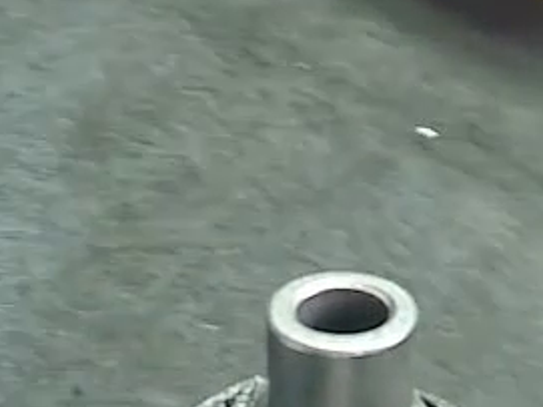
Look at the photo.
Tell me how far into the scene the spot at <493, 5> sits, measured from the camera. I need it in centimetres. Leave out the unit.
24.8

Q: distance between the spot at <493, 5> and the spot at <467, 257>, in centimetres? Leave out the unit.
7.8

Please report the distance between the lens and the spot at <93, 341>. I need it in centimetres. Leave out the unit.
20.1

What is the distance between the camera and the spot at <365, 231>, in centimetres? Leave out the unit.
21.4

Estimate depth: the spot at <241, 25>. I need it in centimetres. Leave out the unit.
24.3

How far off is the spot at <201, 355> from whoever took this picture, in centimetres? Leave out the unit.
19.9

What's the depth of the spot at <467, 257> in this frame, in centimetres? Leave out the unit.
21.1

